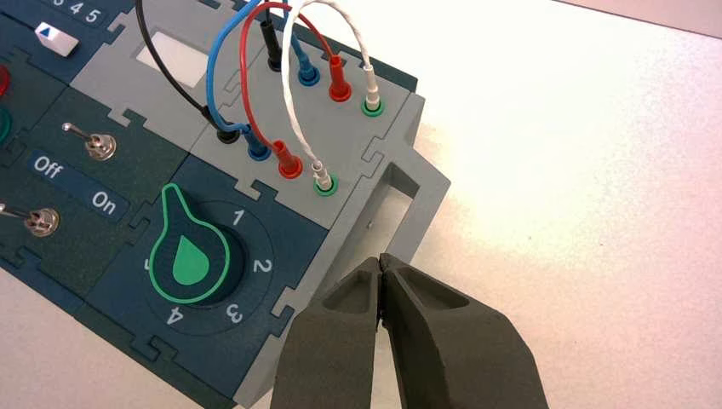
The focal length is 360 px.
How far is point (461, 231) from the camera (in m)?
0.287
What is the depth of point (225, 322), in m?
0.191
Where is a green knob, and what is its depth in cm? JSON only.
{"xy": [189, 255], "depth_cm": 18.2}
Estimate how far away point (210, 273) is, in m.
0.180
